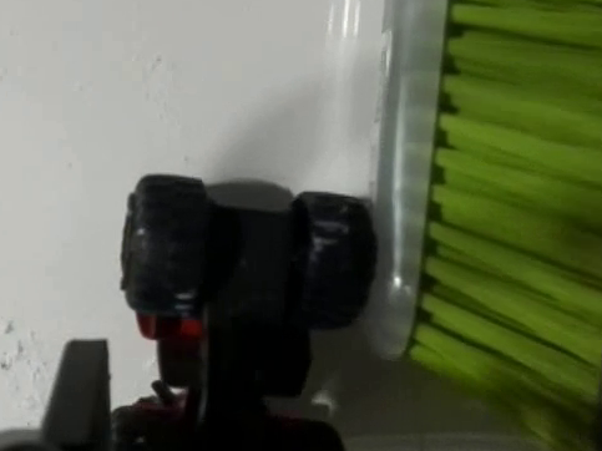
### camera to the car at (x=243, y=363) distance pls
~195 mm

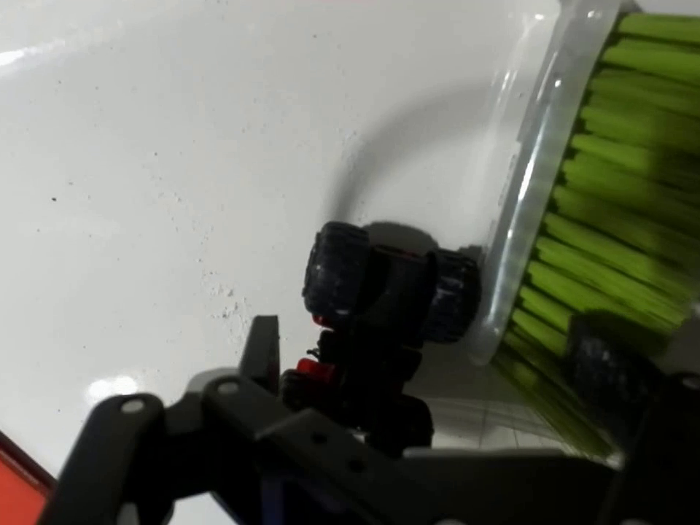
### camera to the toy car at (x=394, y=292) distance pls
~180 mm

